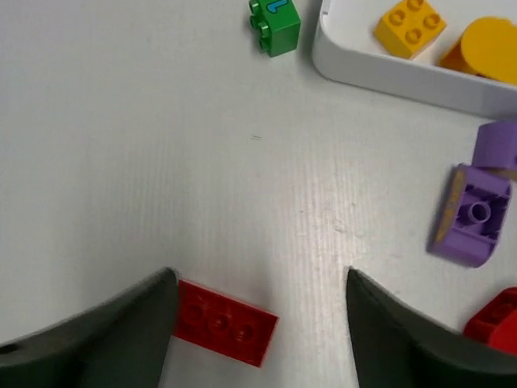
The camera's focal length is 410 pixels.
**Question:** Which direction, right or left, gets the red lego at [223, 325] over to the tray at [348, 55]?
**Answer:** right

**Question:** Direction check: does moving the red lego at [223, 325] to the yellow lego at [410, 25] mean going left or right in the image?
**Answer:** right

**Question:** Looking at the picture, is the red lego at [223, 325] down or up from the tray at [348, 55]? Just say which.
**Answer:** down

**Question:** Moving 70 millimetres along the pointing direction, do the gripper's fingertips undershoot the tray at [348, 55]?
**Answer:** yes

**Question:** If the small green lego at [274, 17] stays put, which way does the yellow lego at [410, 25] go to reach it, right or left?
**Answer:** left

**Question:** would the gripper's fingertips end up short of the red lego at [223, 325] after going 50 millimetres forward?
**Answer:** no

